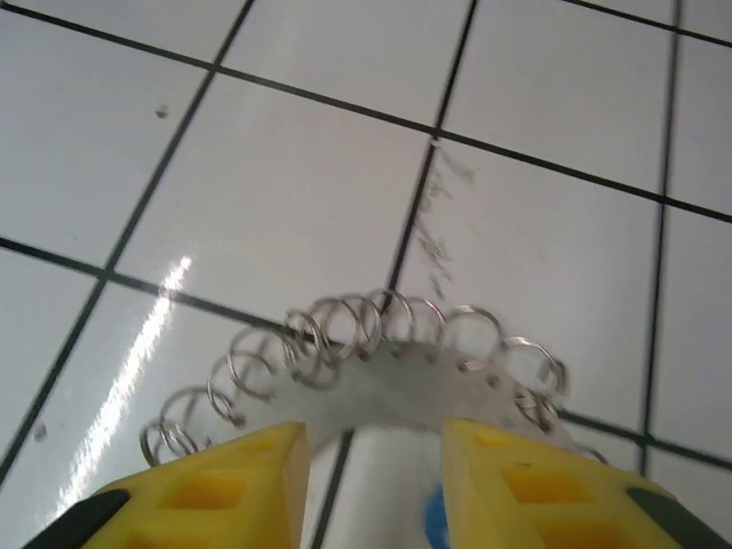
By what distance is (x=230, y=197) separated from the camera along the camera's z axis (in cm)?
17.5

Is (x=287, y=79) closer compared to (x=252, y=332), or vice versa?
(x=252, y=332)

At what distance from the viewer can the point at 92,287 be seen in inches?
6.27

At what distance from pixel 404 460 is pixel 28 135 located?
189mm

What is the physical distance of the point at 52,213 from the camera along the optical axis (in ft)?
0.549

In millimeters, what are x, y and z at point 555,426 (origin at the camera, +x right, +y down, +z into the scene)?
(66, 51, 155)

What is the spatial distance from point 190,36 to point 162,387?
152 mm

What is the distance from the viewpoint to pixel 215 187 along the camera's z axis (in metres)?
0.176

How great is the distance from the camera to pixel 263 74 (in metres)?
0.195

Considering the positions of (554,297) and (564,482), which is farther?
(554,297)

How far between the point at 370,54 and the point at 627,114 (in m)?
0.119

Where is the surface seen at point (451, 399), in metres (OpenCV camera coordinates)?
(0.030, 0.042, 0.156)

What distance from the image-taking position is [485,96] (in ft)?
0.655

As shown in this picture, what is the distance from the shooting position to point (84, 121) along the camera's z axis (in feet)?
0.593

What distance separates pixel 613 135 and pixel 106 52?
0.224 metres

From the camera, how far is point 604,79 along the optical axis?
20.8 centimetres

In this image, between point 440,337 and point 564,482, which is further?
point 440,337
